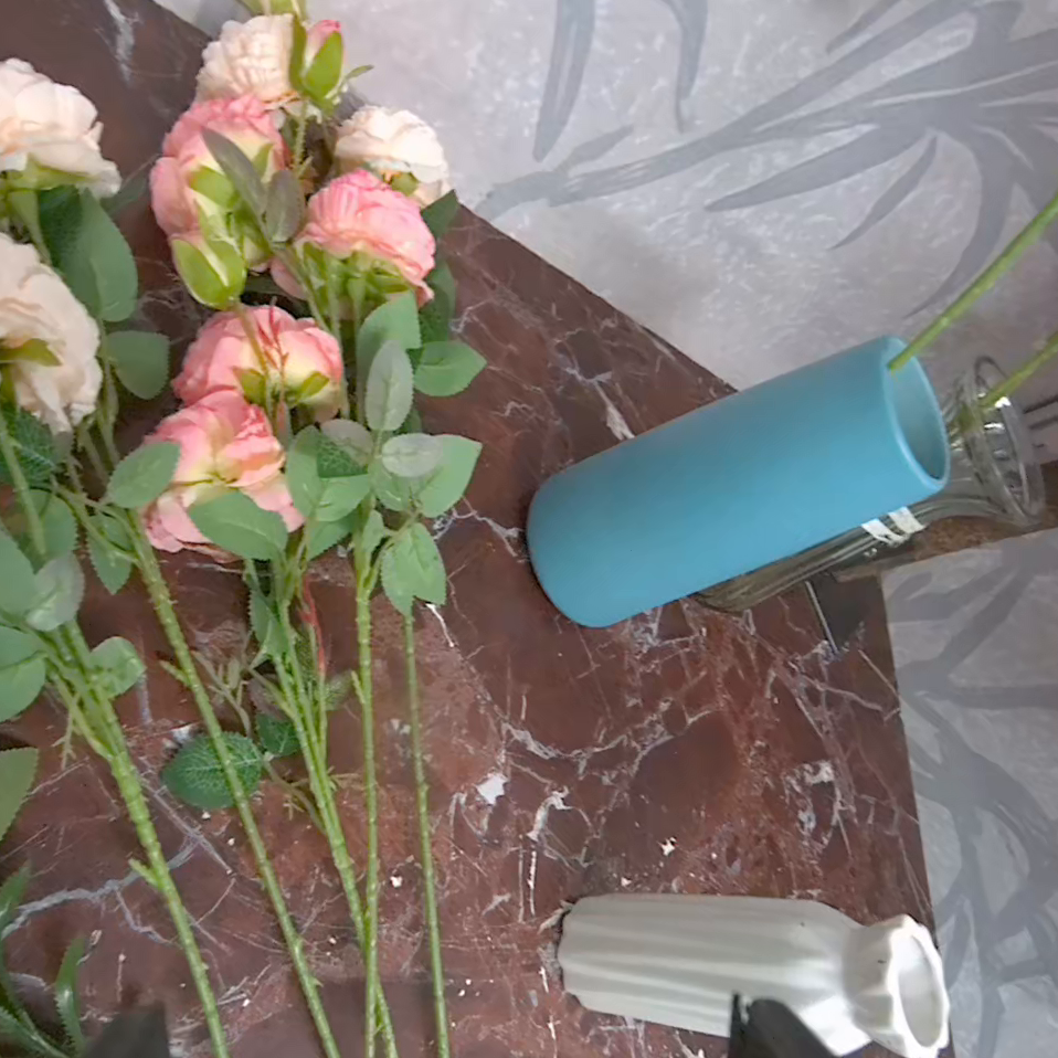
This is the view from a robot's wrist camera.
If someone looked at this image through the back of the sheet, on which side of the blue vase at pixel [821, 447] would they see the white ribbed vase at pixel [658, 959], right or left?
right
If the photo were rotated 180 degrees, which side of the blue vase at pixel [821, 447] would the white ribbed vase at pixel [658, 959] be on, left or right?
right
